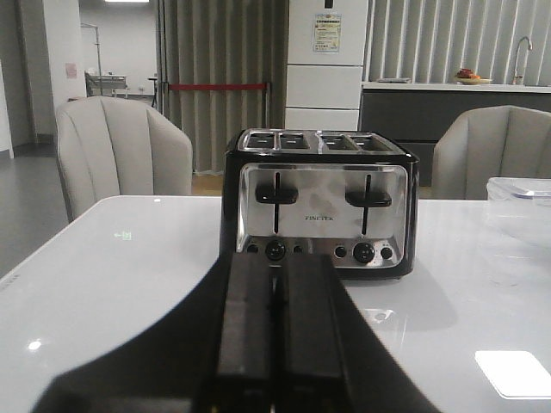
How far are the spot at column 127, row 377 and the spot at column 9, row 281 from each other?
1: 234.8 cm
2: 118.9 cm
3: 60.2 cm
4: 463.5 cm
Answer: 3
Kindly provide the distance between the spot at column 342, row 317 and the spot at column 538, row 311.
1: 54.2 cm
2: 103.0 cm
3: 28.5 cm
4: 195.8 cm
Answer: 1
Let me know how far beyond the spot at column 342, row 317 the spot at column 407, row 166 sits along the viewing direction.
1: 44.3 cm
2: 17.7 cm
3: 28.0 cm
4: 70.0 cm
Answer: 1
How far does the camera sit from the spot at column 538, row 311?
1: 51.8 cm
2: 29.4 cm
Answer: 1
